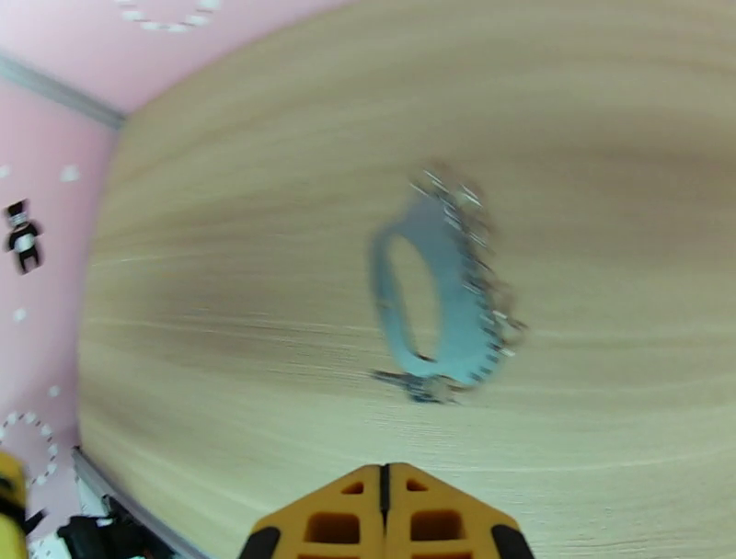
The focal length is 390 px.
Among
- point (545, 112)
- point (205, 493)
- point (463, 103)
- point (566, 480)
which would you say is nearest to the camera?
point (566, 480)

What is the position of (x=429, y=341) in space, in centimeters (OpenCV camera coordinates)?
(3.4, 3.7, 28.2)

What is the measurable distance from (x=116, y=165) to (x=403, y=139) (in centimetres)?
61.7

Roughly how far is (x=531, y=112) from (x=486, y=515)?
30.1cm

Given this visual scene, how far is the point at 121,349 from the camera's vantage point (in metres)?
0.463

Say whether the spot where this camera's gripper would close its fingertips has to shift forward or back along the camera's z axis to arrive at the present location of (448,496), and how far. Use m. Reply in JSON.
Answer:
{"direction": "back", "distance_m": 0.017}

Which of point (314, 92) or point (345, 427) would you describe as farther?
point (314, 92)

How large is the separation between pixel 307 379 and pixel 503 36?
0.367m

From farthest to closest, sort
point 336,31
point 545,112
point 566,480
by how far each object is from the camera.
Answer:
point 336,31, point 545,112, point 566,480

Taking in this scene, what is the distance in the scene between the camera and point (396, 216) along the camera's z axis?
0.310 meters

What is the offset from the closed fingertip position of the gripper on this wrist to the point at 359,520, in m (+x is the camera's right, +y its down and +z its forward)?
(-0.007, -0.003, -0.023)

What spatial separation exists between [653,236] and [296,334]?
299 millimetres

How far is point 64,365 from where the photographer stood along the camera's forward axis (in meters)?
0.561

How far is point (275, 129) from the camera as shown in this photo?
391 millimetres

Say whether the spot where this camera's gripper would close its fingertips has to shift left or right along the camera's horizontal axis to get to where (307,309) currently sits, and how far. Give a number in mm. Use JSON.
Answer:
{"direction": "left", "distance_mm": 67}

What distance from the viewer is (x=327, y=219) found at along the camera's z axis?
338 millimetres

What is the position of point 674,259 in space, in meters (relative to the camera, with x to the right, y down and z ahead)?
(0.208, -0.022, 0.213)

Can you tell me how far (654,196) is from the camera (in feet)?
0.739

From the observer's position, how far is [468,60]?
30.6cm

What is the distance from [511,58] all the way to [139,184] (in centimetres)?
56.4

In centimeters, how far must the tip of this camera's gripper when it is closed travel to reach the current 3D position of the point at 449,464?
19.2

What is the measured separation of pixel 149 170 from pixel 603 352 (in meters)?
0.636

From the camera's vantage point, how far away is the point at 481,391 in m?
0.260

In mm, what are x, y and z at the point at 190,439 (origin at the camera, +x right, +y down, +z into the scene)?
(-217, 167, 373)

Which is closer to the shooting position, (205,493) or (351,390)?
(351,390)

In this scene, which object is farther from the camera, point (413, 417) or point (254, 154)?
point (254, 154)

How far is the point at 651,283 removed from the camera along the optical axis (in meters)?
0.219
